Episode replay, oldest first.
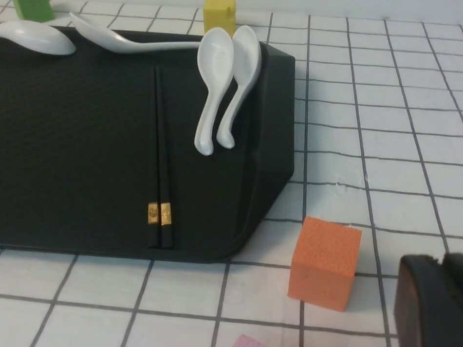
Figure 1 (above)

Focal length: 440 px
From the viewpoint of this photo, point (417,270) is 9.6 centimetres away.
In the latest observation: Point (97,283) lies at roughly 27.3 centimetres from the camera.
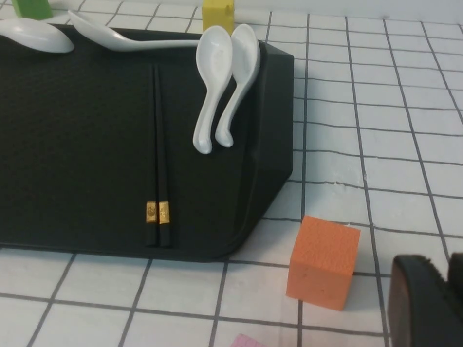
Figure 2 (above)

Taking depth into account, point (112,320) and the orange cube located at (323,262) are 12.3 centimetres apart.
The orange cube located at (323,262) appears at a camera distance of 23.2 centimetres.
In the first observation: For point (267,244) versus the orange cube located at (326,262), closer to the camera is the orange cube located at (326,262).
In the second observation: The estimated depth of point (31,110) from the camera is 40.3 centimetres.
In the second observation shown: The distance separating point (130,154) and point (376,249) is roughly 19.9 centimetres.
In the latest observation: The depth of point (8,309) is 26.1 centimetres.
